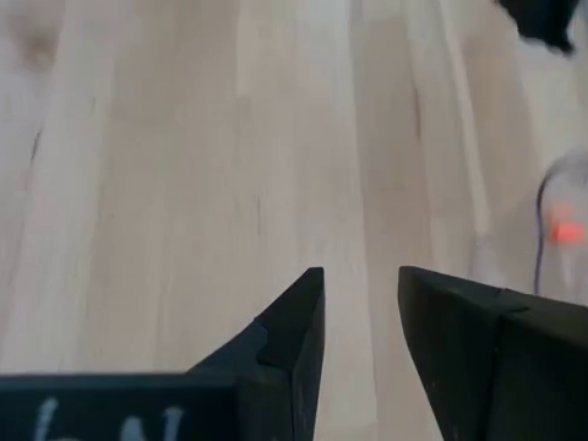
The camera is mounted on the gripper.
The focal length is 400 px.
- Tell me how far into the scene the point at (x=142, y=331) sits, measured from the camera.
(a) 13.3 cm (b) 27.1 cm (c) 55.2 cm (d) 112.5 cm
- b
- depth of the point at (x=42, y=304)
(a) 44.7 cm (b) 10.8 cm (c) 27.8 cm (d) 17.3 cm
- c
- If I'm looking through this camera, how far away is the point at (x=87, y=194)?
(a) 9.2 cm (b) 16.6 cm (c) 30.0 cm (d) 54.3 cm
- c
